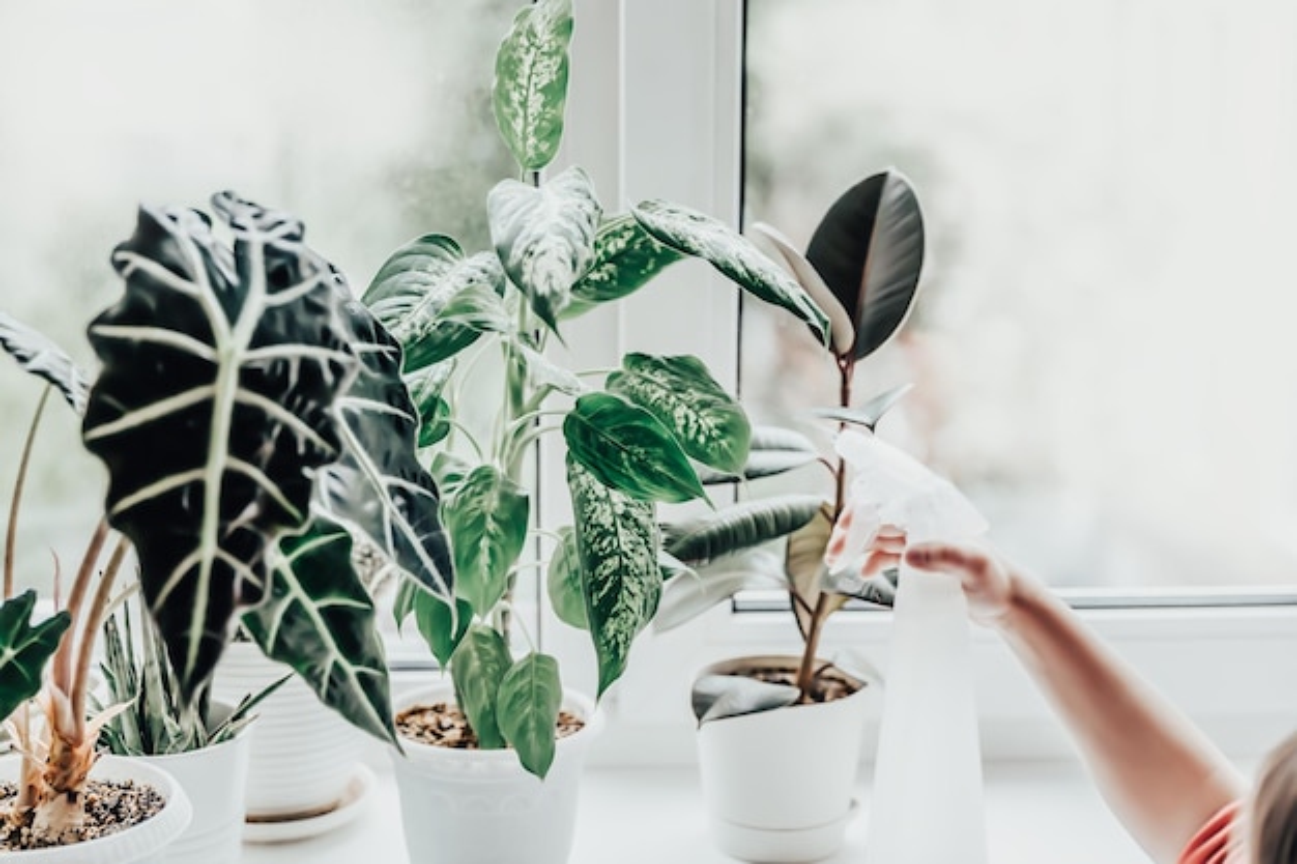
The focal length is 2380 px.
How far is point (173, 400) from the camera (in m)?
1.23
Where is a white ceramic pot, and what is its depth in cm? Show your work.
Location: (289, 738)
Endpoints: (237, 643), (328, 811)
Span in pixels = √((328 - 237)² + (811 - 643)²) = 191 px
Physical span ≈ 13.6 cm
Distance from the camera = focal length · physical span / span in pixels = 2380 · 13.6 / 191 = 169.5 cm
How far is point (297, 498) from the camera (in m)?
1.23
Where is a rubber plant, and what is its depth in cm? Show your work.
Location: (742, 535)
Endpoints: (726, 713), (891, 170)
Span in pixels = √((891 - 726)² + (713 - 170)²) = 568 px
Physical span ≈ 39.1 cm
Distance from the camera = focal length · physical span / span in pixels = 2380 · 39.1 / 568 = 163.8 cm
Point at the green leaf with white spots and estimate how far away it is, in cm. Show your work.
Location: (614, 566)
Endpoints: (579, 463), (620, 676)
Span in pixels = √((620 - 579)² + (676 - 463)²) = 217 px
Physical span ≈ 13.5 cm
Distance from the camera = focal length · physical span / span in pixels = 2380 · 13.5 / 217 = 148.1 cm
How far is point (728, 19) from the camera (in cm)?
175.3
